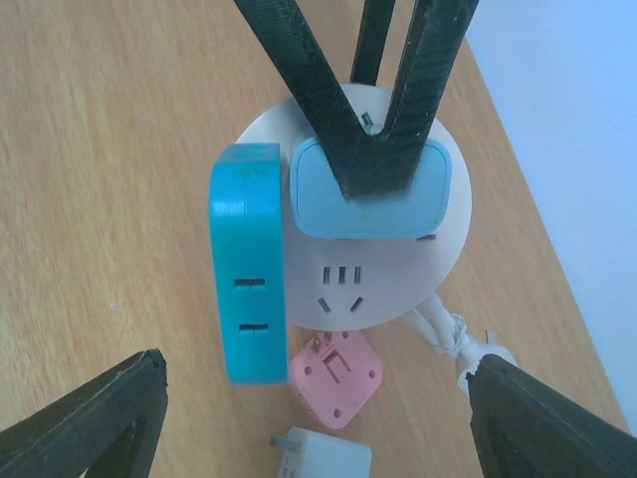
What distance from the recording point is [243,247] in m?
0.090

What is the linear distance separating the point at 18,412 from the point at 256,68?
29.0 cm

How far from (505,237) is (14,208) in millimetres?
451

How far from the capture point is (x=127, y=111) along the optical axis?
26.8 cm

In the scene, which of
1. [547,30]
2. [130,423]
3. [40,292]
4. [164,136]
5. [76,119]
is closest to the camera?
[130,423]

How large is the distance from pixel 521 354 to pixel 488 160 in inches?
8.92

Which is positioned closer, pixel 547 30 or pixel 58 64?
pixel 58 64

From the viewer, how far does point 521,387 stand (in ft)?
0.234

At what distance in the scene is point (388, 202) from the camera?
0.096m

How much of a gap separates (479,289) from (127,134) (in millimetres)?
347

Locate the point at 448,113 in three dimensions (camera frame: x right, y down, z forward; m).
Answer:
(0.158, -0.146, 0.463)

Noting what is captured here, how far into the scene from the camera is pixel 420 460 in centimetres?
30.5

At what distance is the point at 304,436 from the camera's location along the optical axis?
9.55 inches

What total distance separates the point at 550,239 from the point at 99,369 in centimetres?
51.5

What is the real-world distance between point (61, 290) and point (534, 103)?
53.4cm

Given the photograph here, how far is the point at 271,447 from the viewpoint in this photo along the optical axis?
0.251 metres

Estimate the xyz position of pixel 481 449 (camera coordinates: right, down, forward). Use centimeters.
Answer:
(3.7, 4.7, 8.6)

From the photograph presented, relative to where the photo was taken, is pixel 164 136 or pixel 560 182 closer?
pixel 164 136

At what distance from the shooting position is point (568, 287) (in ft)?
1.592

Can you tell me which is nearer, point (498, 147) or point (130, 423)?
point (130, 423)

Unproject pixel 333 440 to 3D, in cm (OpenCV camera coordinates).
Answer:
(1.2, 13.0, 24.8)

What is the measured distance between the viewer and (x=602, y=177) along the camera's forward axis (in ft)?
1.445

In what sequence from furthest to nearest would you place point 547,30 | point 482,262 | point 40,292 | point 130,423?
point 547,30
point 482,262
point 40,292
point 130,423
